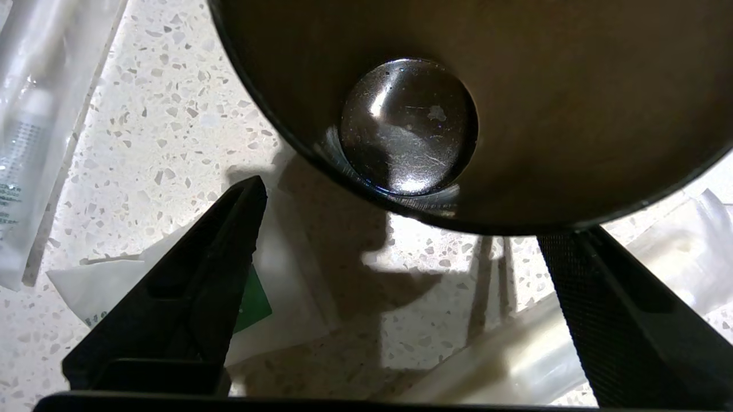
### What's the z-distance of the counter at x=172, y=131 from the camera? I need it in meters.
0.156 m

### Give an estimate of the distance between the long packet at x=544, y=355 and the green square at x=253, y=304. I need it in meters.
0.114 m

### The counter at x=172, y=131 is how far from point x=40, y=280? I need it in meters.
0.083 m

### Which object lies further away from the lens, the dark cup at x=457, y=114 or the green square at x=253, y=304?
the dark cup

### Give me the depth of point x=319, y=316. I need it in meters.
0.152 m

